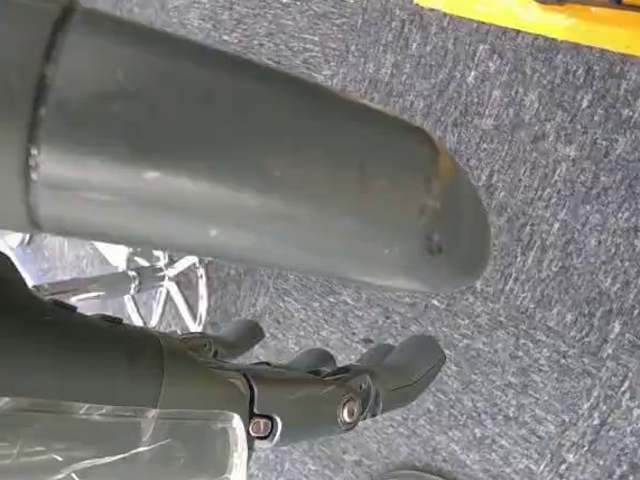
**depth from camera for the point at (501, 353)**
63.7 centimeters.

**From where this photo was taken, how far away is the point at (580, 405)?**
58.3 centimeters.

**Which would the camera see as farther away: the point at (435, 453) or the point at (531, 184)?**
The point at (435, 453).

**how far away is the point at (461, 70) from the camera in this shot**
61.4 centimeters.

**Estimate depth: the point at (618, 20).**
50.0 centimeters.

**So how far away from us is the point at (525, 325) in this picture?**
61.1 centimeters.

